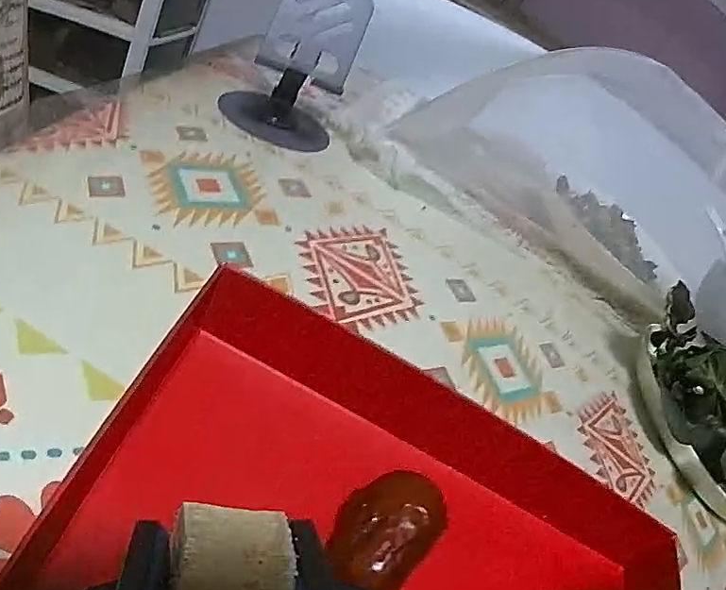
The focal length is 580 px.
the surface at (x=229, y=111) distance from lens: 0.38 metres
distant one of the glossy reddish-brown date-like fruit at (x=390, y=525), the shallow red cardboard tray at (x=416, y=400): The shallow red cardboard tray
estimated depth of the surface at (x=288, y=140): 0.38 metres
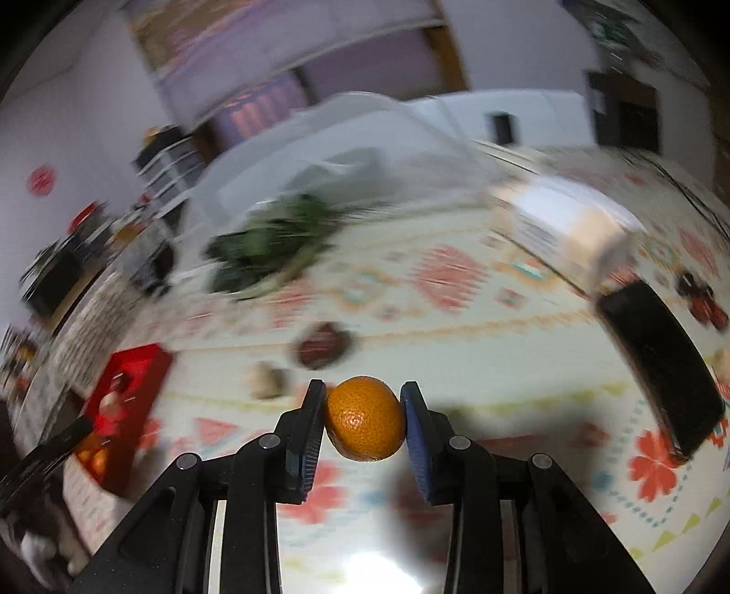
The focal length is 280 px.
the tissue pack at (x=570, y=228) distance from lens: 0.17 metres
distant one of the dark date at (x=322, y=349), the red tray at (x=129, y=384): The red tray
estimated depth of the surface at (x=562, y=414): 0.14 metres
